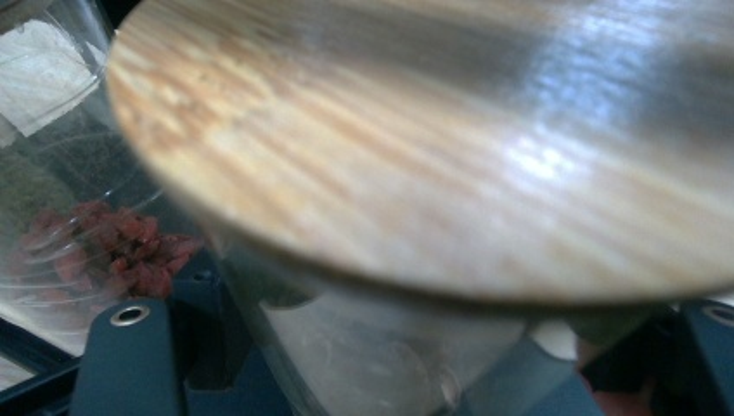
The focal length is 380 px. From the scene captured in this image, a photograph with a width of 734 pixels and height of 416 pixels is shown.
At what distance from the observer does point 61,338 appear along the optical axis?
11.5 cm

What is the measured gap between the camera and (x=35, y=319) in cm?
12.4

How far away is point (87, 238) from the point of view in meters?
0.14

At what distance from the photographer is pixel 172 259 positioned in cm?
15.4

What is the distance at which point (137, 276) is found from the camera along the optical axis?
143 millimetres

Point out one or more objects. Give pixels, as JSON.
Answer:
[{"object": "lid", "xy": [450, 146]}]

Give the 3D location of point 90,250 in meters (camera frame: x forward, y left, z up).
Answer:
(0.138, 0.102, -0.016)

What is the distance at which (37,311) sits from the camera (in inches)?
4.88

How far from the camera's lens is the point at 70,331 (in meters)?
0.12

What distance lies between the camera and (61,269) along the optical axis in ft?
0.43

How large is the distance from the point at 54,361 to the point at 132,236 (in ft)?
0.24

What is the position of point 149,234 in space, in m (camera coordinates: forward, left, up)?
(0.152, 0.088, -0.011)
